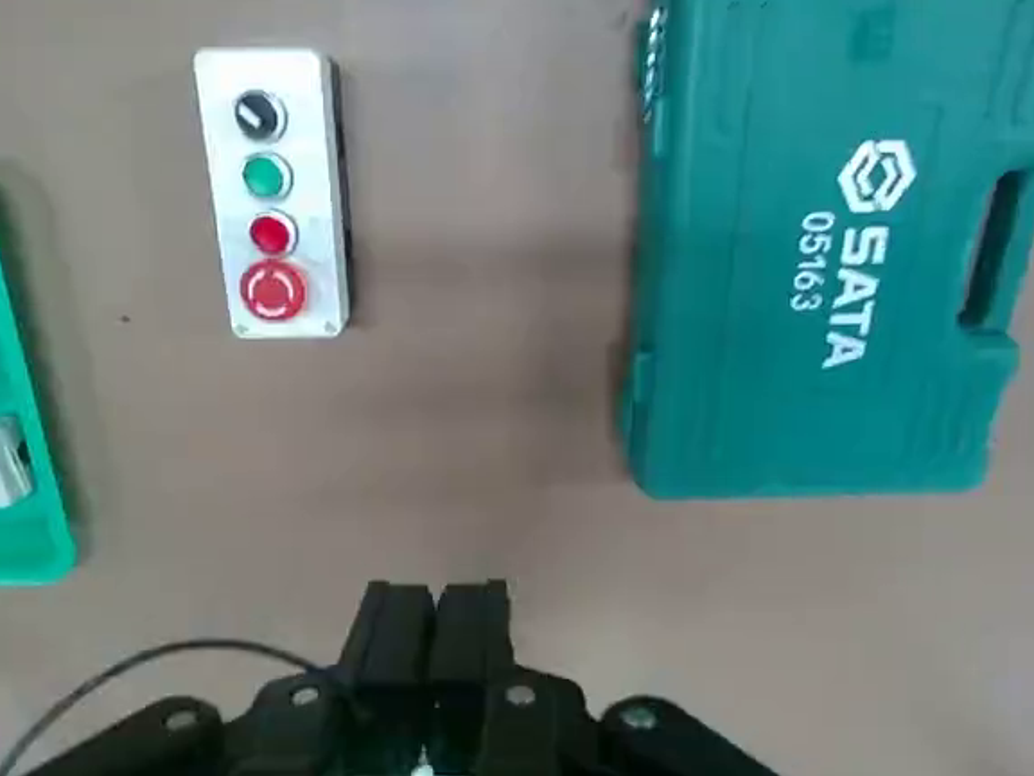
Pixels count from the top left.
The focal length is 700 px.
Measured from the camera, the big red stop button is 420 mm away.
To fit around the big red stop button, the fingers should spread 39 mm.
